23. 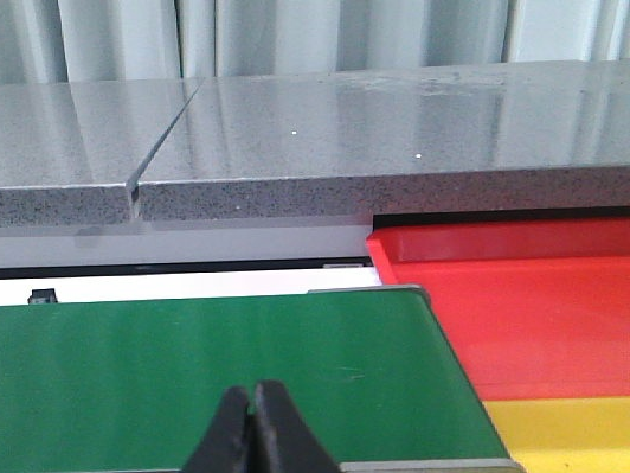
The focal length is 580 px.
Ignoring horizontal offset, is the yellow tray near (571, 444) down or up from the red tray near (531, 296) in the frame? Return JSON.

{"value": "down"}

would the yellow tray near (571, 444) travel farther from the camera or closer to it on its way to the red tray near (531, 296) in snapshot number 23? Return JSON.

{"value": "farther"}

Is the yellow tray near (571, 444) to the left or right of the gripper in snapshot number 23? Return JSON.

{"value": "right"}

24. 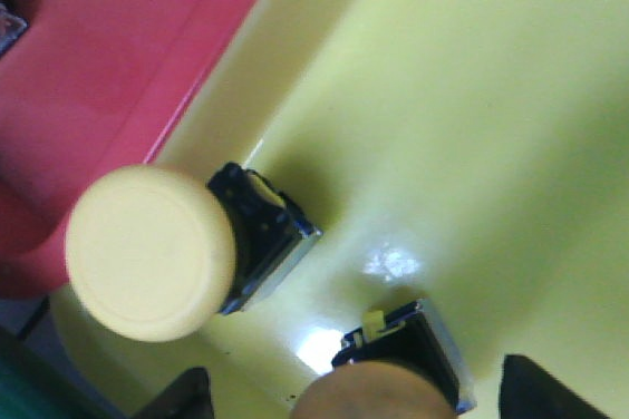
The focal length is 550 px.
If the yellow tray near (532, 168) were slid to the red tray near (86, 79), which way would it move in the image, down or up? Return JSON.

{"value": "up"}

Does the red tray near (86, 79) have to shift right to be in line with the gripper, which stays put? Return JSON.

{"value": true}

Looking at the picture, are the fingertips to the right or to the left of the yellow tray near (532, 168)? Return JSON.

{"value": "left"}

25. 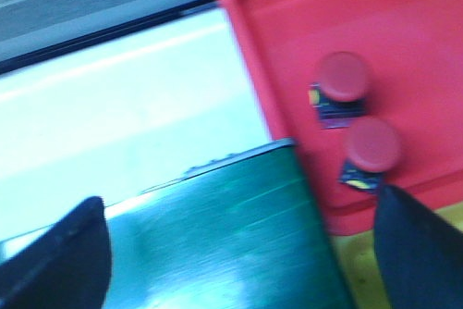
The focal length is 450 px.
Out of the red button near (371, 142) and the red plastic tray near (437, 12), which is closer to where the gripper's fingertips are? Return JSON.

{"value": "red button"}

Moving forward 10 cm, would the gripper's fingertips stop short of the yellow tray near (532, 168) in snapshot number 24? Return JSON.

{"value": false}

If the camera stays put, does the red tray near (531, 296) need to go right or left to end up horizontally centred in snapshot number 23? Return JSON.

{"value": "left"}

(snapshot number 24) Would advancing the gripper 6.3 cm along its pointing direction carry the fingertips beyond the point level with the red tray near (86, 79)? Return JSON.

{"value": false}

